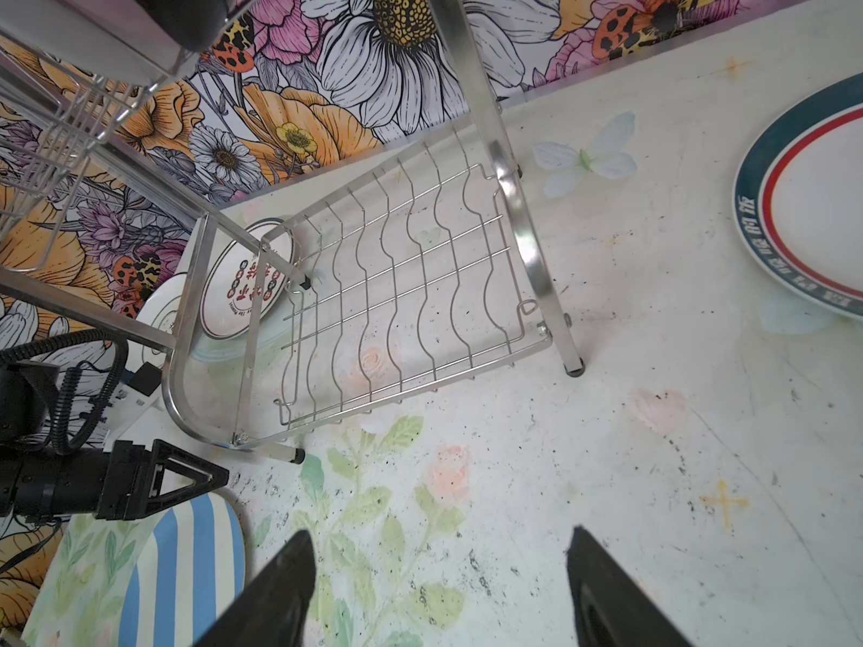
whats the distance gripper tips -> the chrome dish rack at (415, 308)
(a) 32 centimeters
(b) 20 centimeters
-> a
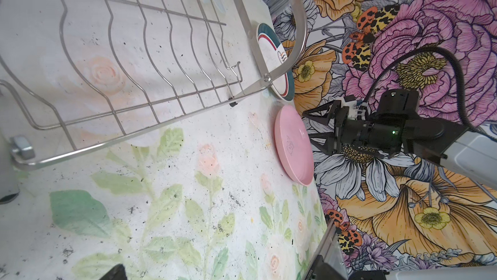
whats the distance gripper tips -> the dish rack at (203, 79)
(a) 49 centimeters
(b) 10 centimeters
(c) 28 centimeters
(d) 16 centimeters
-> c
